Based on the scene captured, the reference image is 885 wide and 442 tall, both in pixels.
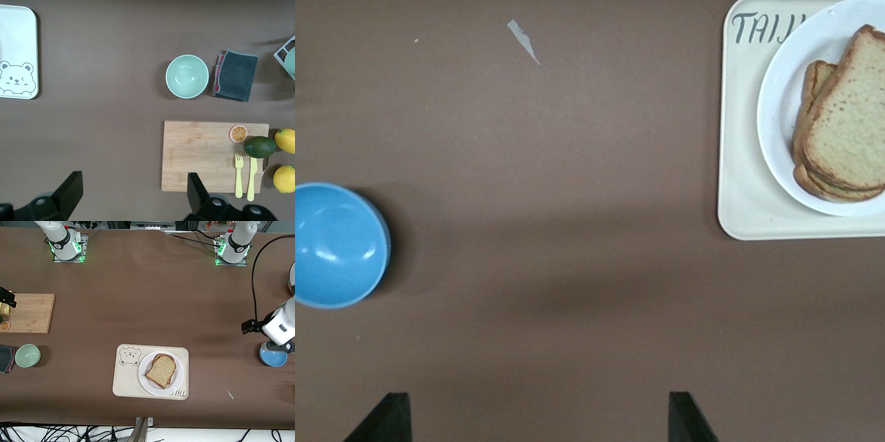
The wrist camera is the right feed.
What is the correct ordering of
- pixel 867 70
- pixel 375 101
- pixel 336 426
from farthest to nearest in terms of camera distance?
pixel 336 426, pixel 375 101, pixel 867 70

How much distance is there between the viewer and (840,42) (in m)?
0.482

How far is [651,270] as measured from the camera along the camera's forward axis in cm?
51.9

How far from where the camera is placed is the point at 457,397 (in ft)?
1.734

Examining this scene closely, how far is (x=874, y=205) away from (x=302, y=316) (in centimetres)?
68.9

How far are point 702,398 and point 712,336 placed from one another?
0.083 meters

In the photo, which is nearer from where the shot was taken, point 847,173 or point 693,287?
point 847,173

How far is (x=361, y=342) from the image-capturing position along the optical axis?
1.682 ft

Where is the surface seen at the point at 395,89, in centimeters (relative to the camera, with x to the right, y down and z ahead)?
(-21.5, -14.5, 47.4)

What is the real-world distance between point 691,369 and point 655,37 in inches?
15.35

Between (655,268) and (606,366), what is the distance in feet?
0.448

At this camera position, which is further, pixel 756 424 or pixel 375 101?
pixel 756 424

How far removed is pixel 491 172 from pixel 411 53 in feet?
0.500

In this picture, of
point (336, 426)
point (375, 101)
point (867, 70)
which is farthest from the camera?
point (336, 426)

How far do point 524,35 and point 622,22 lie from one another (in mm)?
107

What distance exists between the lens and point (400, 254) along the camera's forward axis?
0.500m

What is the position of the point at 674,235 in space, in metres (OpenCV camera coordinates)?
(0.097, 0.017, 0.515)

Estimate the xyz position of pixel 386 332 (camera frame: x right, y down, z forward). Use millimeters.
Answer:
(-247, 136, 513)

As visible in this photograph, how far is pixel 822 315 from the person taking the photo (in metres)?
0.538

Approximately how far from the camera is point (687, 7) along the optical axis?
0.481 m

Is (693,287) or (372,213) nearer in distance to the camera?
(372,213)

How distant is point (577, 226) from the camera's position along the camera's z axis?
1.664 feet

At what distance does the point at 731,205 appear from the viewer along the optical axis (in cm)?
51.4
